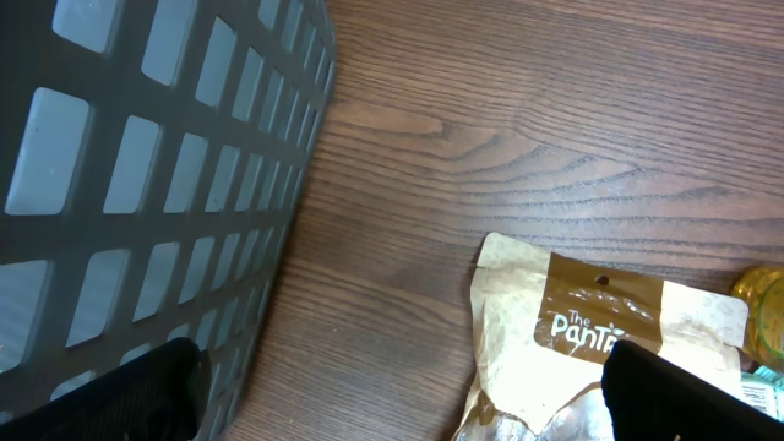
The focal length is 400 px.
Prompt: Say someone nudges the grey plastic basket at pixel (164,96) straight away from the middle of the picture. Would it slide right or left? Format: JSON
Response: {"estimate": "left"}

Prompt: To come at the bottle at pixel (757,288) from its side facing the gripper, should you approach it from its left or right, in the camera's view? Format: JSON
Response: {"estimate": "left"}

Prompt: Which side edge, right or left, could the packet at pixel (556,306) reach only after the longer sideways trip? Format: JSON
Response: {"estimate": "left"}

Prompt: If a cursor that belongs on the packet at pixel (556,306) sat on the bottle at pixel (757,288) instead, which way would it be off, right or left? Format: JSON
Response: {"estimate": "right"}

